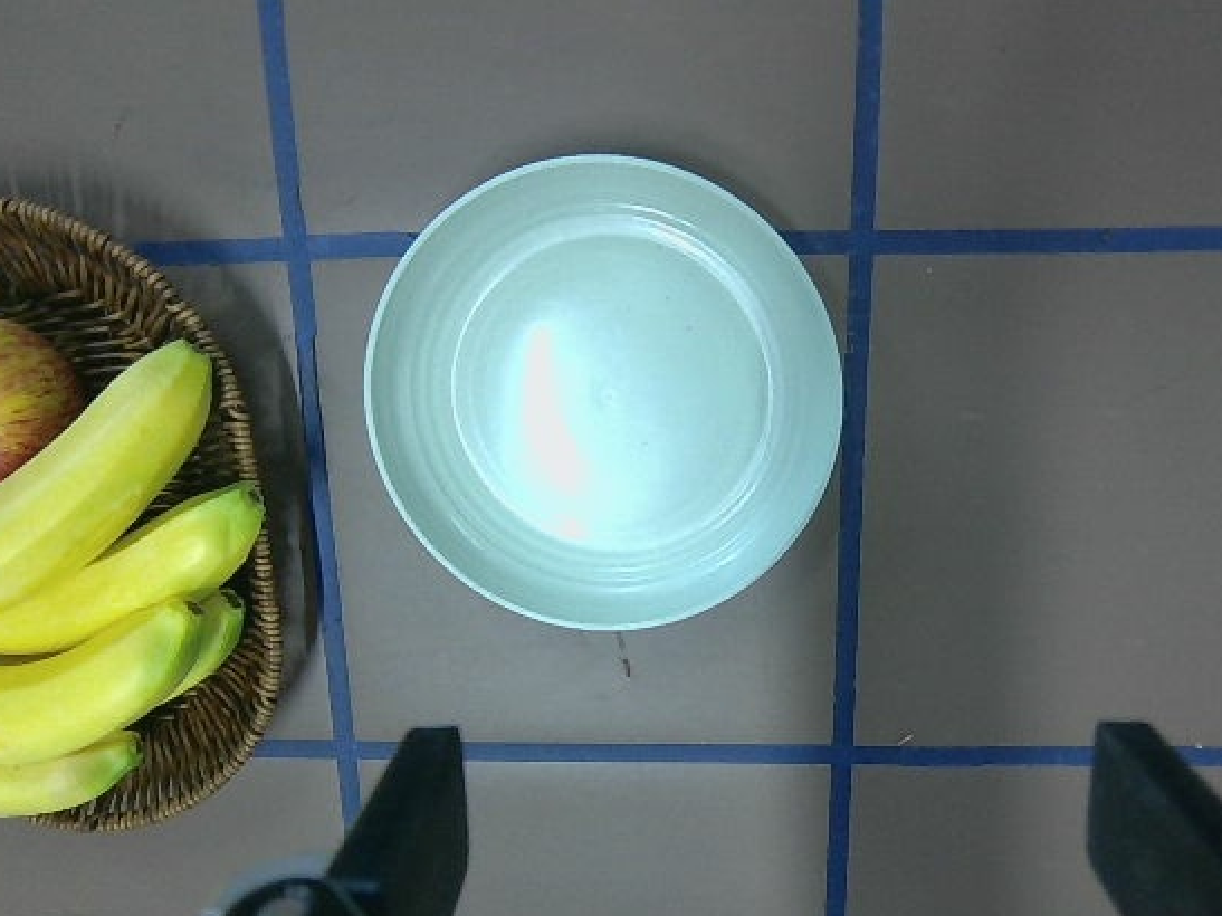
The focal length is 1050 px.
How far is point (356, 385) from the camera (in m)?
0.458
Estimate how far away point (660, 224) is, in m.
0.426
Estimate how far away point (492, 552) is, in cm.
45.8
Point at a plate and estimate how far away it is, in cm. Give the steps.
Pixel: (606, 374)
Endpoints: (365, 392), (841, 392)
Span in pixels = 841 - 365 = 476 px
Real span ≈ 19.7 cm
Distance from the camera = focal length * real span / span in pixels = 1050 * 19.7 / 476 = 43.5 cm
